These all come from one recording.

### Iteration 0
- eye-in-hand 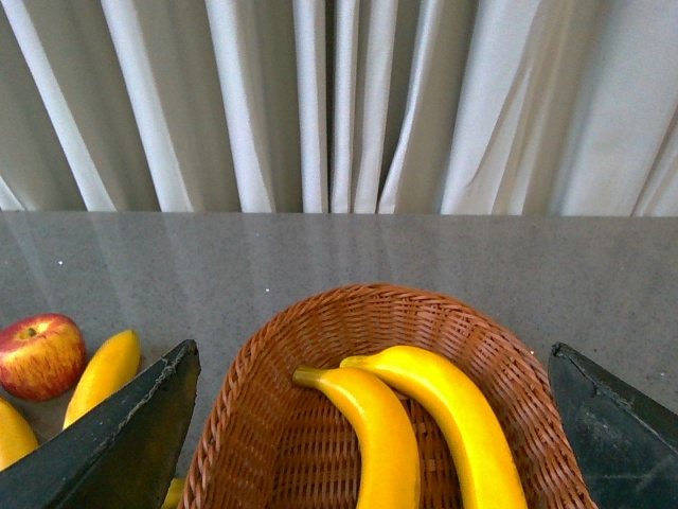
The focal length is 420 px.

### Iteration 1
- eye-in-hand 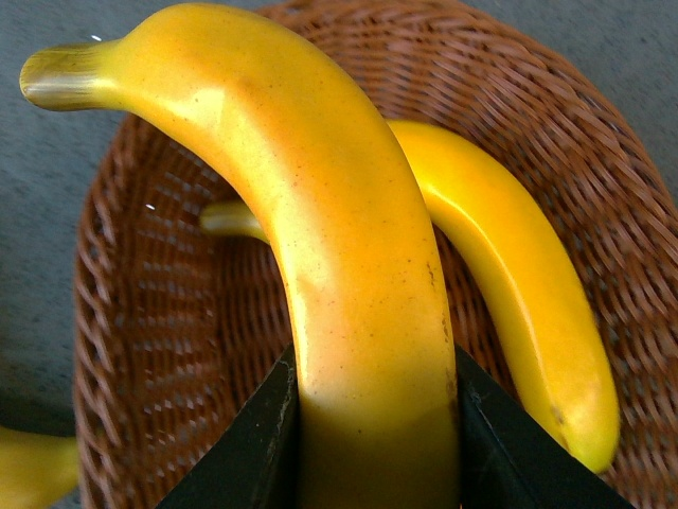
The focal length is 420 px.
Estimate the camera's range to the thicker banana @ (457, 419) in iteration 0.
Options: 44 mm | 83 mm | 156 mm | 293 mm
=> 293 mm
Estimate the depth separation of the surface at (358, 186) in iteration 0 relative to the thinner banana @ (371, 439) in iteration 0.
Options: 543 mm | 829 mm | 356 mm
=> 356 mm
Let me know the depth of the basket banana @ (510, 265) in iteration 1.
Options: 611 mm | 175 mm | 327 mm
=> 175 mm
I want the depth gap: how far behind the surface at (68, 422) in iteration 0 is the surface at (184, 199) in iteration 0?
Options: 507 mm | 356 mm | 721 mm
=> 356 mm
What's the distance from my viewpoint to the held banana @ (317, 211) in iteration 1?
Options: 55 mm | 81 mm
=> 81 mm
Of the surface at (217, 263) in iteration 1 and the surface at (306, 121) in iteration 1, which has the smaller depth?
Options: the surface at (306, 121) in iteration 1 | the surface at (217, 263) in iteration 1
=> the surface at (306, 121) in iteration 1
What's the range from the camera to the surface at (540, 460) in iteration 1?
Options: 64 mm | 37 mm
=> 64 mm
